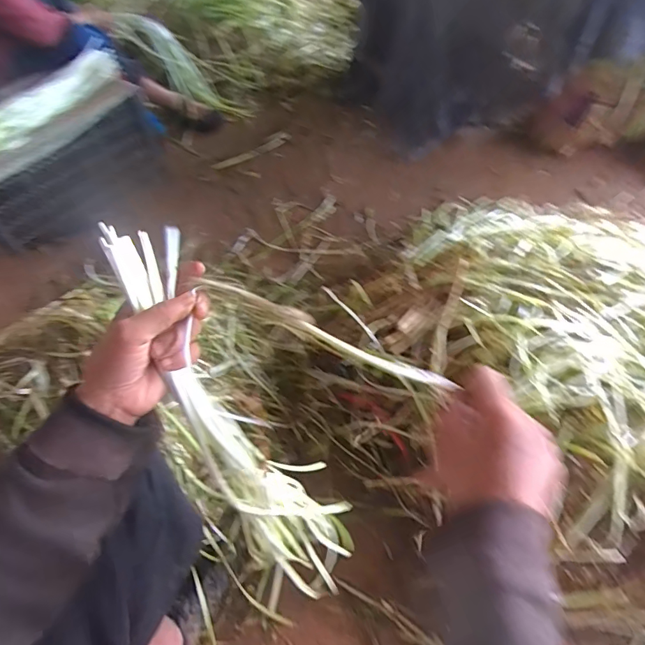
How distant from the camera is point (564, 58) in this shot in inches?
45.25

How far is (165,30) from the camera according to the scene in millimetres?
1418

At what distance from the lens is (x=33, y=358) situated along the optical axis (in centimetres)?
69.2

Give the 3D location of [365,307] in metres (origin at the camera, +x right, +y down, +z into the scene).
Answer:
(0.077, -0.027, 0.798)

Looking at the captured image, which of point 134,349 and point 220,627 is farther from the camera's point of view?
point 220,627

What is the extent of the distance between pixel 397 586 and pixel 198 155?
4.069ft

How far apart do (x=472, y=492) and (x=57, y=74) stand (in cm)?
125.4

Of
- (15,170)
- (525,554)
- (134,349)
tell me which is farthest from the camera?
(15,170)

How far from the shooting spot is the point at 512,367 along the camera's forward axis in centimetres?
65.1

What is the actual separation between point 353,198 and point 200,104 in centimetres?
76.8

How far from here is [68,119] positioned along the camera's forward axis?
107.3 cm

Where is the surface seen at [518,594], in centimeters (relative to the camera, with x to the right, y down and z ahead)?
(11.1, 15.4, 26.0)

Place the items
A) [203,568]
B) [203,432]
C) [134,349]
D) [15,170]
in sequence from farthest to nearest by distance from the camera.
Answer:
1. [15,170]
2. [203,568]
3. [203,432]
4. [134,349]

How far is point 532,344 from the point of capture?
664mm

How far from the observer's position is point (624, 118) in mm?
1247

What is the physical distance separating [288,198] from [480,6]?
0.734 m

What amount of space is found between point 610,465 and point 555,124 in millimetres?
1046

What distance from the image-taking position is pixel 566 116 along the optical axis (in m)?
1.265

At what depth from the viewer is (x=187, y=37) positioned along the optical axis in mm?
1590

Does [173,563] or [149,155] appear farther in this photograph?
[149,155]

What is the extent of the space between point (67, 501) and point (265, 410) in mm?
456

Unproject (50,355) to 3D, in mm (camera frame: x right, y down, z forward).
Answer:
(-433, 51, 686)

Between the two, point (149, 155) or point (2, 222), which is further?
point (149, 155)
